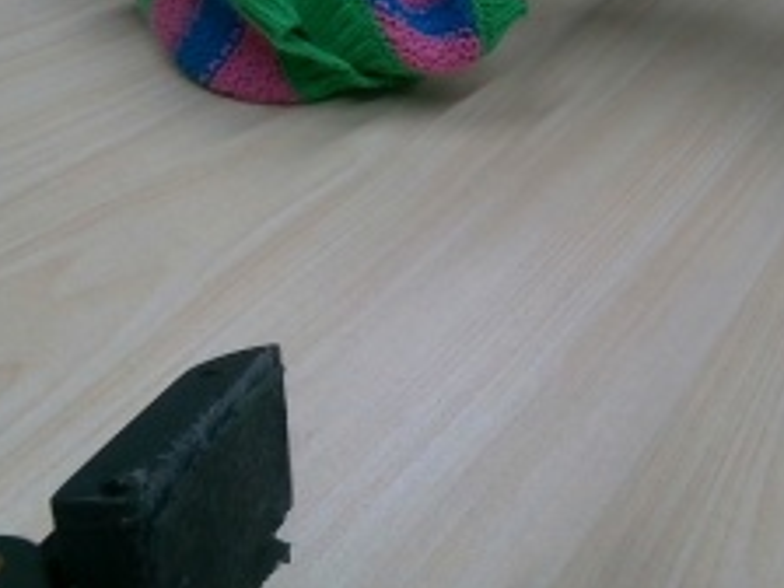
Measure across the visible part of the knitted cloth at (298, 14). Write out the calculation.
True size ≈ 12.3 cm
Endpoints: (145, 14), (519, 14)
Size in pixels = 519 − 145 = 374 px
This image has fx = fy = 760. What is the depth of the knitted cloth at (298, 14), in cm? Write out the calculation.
Distance = focal length × true size ÷ size in pixels = 760 × 12.3 ÷ 374 = 25.0 cm
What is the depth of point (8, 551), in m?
0.065
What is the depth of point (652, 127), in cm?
27.1
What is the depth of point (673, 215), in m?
0.242
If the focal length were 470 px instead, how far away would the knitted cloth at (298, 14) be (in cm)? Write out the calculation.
Distance = focal length × true size ÷ size in pixels = 470 × 12.3 ÷ 374 = 15.5 cm
